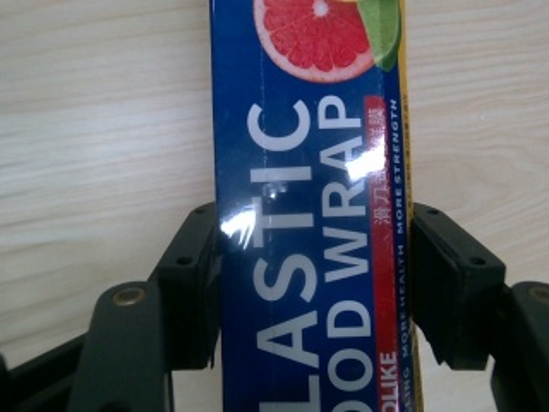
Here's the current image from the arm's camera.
Is it the spot at column 98, row 280 or the spot at column 258, row 54 that's farther from the camera? Answer: The spot at column 98, row 280
Need to know if the spot at column 146, row 376 is further from the camera than the spot at column 184, row 339. Answer: No
Estimate the camera's range to the spot at column 66, row 16. Answer: About 16.5 cm
what is distance of the spot at column 306, row 337 to the camera Answer: About 8.5 cm
Tell me how far it is between the spot at column 306, row 337 and the spot at column 395, row 354. Answer: About 2.1 cm
